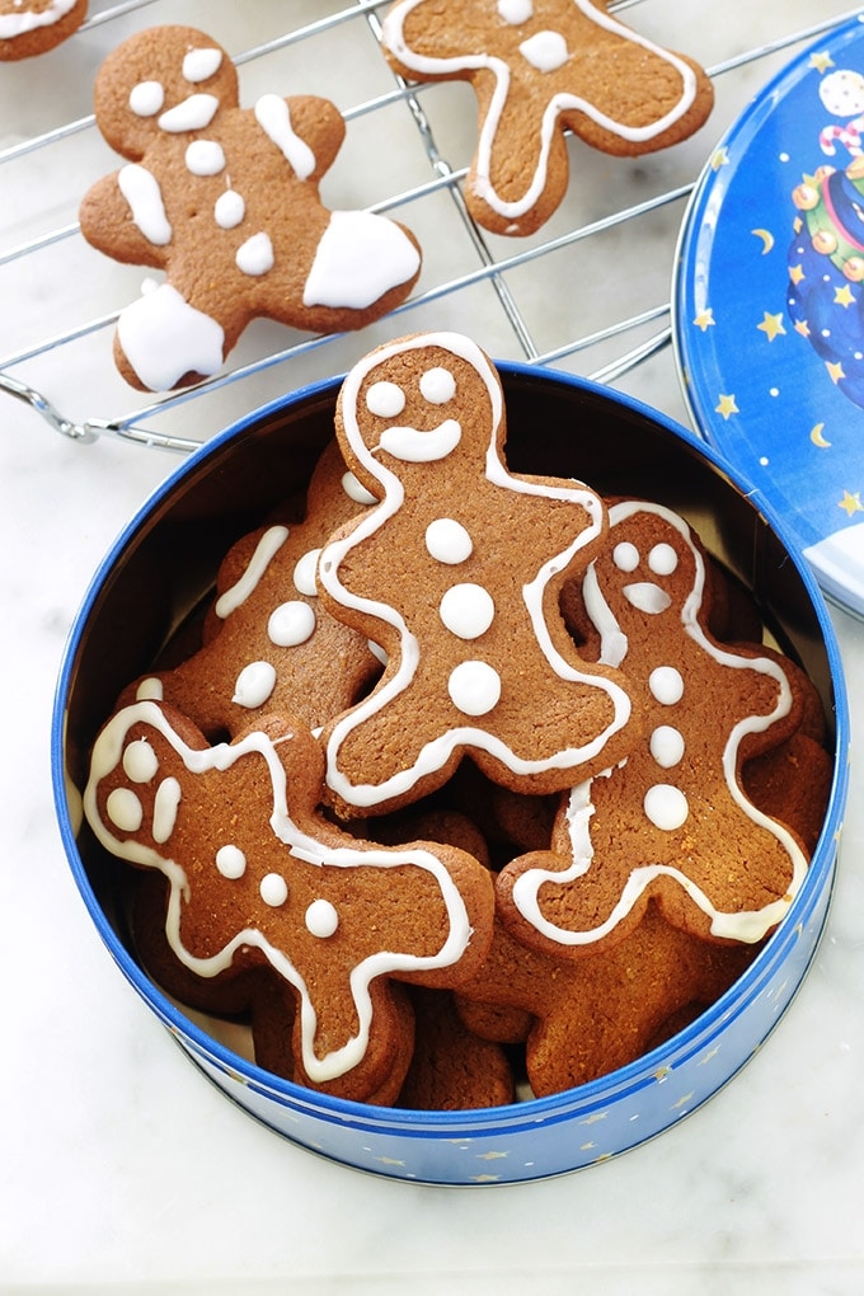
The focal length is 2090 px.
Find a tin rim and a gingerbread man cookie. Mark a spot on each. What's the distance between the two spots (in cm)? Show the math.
Tin rim: pixel (530, 1107), depth ~ 45.7 cm
Gingerbread man cookie: pixel (459, 590), depth ~ 49.9 cm
Difference in the image plane ~ 11.5 cm
Depth difference = 49.9 - 45.7 = 4.2 cm
Straight-line distance = sqrt(difference in the image plane**2 + depth difference**2) = sqrt(11.5**2 + 4.2**2) = 12.2 cm
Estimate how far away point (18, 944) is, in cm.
58.5
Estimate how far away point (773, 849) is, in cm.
50.1
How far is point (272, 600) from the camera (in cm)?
53.3
